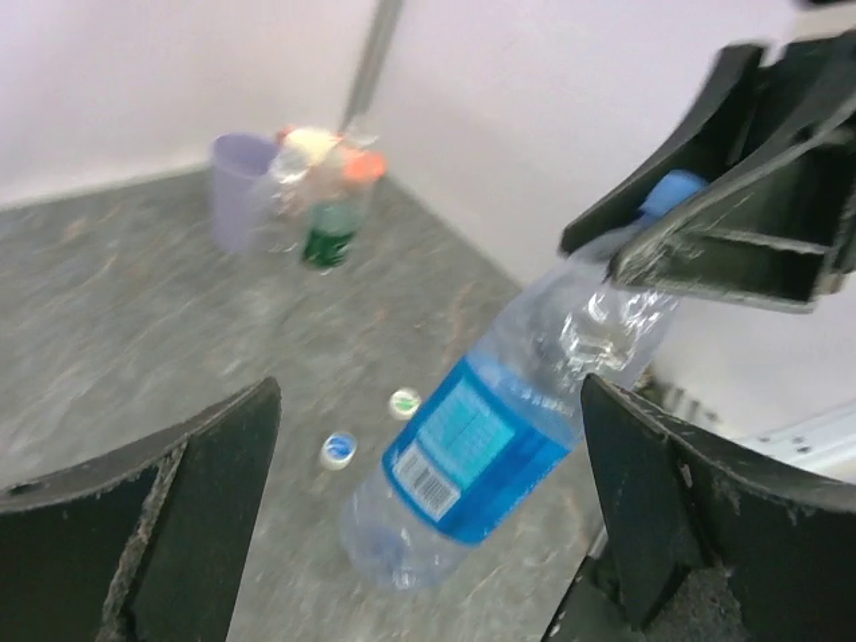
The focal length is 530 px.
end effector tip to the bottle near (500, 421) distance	7 cm
